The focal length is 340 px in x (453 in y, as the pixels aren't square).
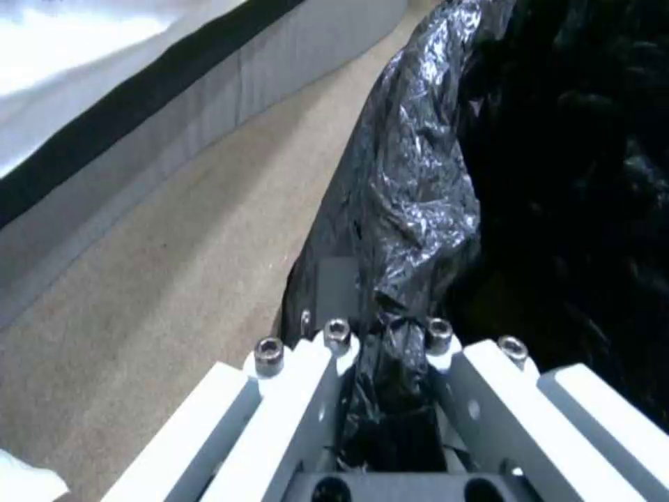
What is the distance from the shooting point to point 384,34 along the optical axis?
1.125 m

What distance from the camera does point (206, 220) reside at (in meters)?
0.630

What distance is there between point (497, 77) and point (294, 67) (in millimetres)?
723

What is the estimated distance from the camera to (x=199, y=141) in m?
0.687

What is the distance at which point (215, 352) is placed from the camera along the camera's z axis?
510mm

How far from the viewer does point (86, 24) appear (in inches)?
11.13

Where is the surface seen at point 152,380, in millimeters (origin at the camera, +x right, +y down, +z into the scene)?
(-255, 138, 473)

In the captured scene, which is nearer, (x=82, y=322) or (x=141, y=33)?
(x=141, y=33)

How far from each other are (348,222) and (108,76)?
324 millimetres

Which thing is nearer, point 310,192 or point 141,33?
point 141,33

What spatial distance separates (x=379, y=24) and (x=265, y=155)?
0.573m

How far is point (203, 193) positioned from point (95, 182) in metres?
0.180

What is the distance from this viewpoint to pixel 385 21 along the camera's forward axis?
1.095 meters

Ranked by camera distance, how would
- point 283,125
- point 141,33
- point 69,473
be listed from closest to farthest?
1. point 141,33
2. point 69,473
3. point 283,125

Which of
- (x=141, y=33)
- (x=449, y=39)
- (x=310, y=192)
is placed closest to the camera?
(x=449, y=39)

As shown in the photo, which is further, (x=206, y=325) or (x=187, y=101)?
(x=187, y=101)

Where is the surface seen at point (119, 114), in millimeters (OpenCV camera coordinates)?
(-250, -117, 393)

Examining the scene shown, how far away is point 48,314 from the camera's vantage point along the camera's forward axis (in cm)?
49.0

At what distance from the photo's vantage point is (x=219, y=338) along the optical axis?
523 mm

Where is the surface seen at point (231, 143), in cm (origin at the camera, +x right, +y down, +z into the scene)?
(-22.5, -17.3, 74.1)

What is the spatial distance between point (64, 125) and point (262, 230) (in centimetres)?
35.6

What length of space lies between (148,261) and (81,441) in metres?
0.220

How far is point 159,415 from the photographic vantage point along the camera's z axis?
45.2cm
